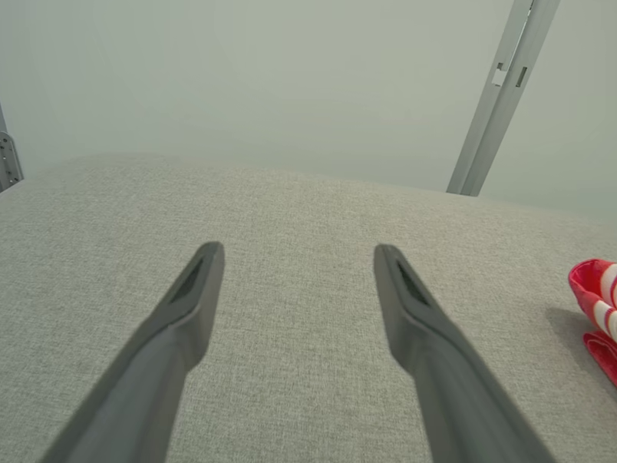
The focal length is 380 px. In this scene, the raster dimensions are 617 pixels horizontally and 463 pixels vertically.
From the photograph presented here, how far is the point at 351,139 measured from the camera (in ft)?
2.490

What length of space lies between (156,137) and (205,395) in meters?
0.694

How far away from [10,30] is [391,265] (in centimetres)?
92.1

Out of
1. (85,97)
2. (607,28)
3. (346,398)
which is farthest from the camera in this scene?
(85,97)

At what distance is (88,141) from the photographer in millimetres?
782

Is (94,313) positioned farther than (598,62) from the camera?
No

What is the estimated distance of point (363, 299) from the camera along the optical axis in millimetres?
278

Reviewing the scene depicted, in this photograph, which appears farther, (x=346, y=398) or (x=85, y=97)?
(x=85, y=97)

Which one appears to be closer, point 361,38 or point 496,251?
point 496,251

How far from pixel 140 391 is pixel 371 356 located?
194mm

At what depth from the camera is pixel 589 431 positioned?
217 mm

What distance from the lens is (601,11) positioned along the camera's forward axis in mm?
636

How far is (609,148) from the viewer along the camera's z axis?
752mm

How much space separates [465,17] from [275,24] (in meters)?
0.324

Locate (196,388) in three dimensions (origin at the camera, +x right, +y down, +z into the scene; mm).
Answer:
(-63, 88, 203)

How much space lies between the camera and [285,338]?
23.8 cm

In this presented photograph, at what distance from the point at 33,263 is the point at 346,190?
1.042ft

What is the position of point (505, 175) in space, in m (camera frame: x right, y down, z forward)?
(0.407, -0.116, 0.799)

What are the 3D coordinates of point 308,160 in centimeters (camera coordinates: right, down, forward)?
(-0.1, -14.9, 78.7)

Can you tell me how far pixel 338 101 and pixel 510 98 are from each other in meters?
0.319

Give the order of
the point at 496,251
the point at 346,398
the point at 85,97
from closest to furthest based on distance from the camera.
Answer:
the point at 346,398 → the point at 496,251 → the point at 85,97

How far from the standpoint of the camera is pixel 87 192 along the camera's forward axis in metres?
0.368

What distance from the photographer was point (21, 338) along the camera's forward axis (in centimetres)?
21.1
